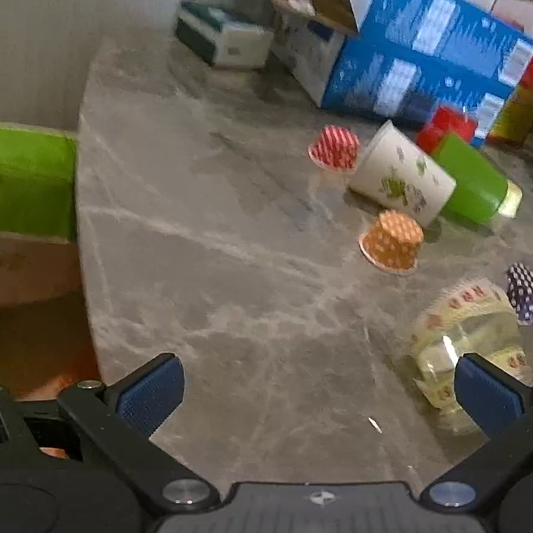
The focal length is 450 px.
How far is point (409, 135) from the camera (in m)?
0.61
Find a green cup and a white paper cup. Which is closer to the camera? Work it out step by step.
Green cup: pixel (484, 194), depth ~ 42.5 cm
White paper cup: pixel (396, 174), depth ~ 37.3 cm
Compare the depths: 37.3 < 42.5
Answer: white paper cup
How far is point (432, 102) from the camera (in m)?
0.61
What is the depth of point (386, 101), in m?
0.58
